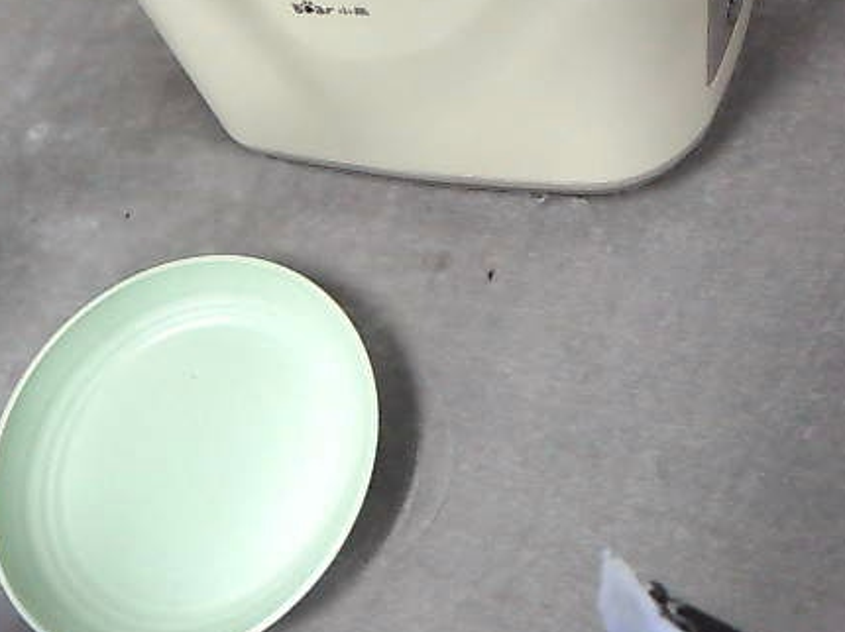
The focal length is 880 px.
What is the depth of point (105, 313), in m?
0.445
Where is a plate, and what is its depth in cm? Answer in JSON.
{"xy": [181, 460], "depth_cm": 41.8}
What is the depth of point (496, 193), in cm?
41.7
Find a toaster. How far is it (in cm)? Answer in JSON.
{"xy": [570, 73], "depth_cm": 32.0}
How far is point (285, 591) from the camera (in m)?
0.358
